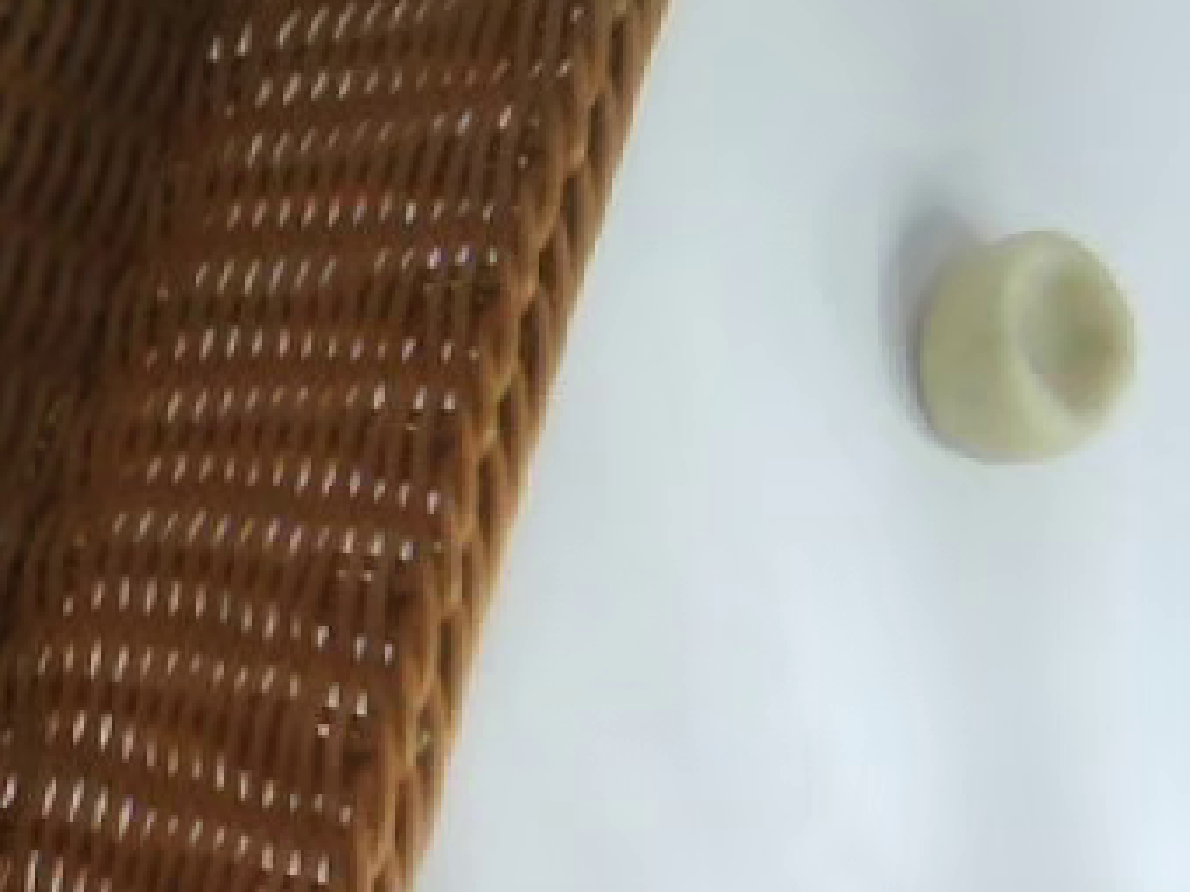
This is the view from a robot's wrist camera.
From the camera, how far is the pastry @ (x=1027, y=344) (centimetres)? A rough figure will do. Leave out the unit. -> 46
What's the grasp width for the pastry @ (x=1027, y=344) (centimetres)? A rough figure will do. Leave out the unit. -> 6
